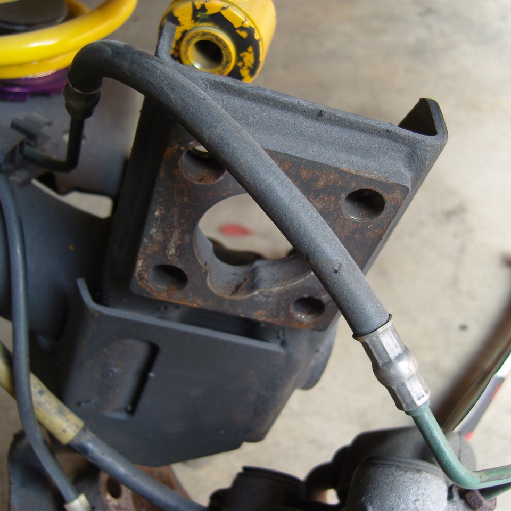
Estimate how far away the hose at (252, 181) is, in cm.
18.5
